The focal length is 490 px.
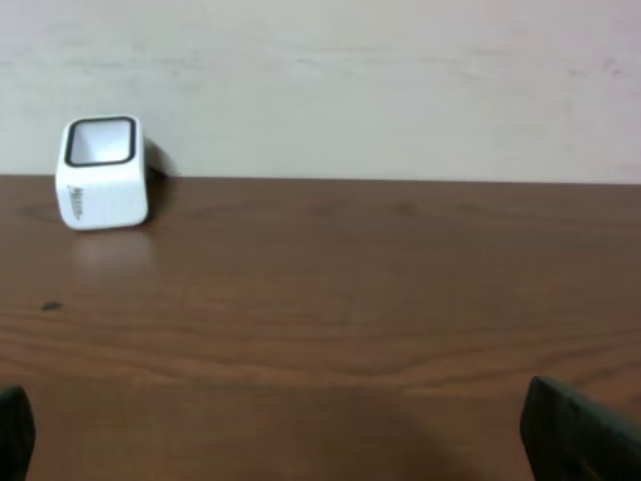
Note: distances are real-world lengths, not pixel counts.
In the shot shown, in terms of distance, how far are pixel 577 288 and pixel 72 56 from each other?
22.60 inches

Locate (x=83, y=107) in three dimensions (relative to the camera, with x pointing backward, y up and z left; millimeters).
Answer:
(-569, 163, 291)

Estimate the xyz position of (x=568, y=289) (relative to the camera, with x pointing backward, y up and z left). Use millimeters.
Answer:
(-427, -42, -205)

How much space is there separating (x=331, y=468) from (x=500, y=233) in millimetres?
325

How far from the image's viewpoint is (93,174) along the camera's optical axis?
0.459 m

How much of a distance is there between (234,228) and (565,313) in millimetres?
306

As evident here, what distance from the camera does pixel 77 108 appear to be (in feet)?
1.869

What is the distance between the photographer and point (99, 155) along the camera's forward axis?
1.617 feet

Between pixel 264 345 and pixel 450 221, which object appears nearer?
pixel 264 345

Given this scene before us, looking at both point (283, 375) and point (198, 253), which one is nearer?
point (283, 375)

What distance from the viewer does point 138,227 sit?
1.629 feet

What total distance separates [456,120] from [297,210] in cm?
21.5

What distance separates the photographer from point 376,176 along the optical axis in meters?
0.618

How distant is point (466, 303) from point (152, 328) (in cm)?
25.0

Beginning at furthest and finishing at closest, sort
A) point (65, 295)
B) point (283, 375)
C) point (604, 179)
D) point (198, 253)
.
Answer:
point (604, 179) > point (198, 253) > point (65, 295) > point (283, 375)

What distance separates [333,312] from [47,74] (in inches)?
17.75

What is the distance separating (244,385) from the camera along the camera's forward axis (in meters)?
0.315

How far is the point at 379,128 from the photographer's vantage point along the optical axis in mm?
587

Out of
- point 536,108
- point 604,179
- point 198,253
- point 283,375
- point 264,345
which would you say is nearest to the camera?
point 283,375

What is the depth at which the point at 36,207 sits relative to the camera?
527 mm

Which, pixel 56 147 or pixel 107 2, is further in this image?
pixel 56 147

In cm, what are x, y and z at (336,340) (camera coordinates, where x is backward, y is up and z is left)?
(-35.8, -7.4, -1.0)

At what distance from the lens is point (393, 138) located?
595mm
